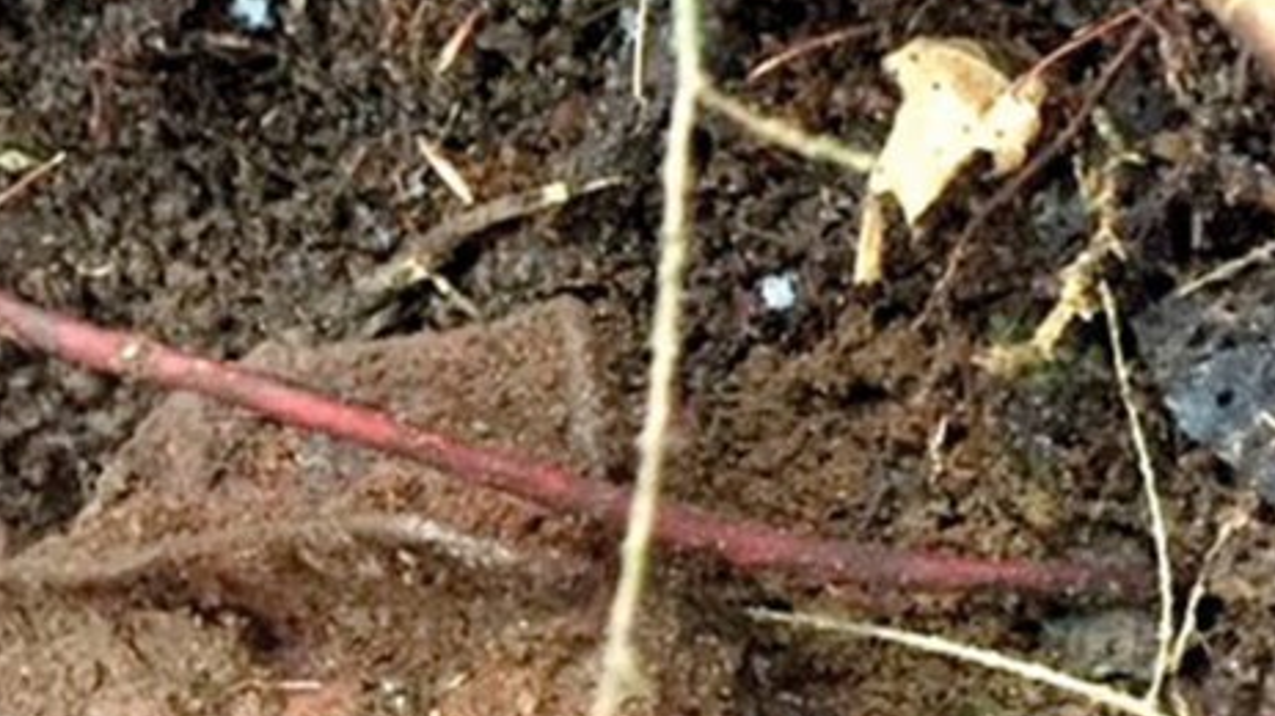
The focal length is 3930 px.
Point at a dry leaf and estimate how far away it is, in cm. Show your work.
Position in the image: (943, 133)
Opposite edges: (857, 282), (992, 61)
Size in pixels = √((992 − 857)² + (282 − 61)²) = 259 px
True size ≈ 3.7 cm
Depth = focal length × true size / size in pixels = 3930 × 3.7 / 259 = 56.1 cm
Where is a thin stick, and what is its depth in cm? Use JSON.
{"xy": [362, 419], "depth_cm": 56.2}
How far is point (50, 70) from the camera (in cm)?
64.9
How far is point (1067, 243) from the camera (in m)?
0.555
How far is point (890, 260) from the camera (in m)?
0.570
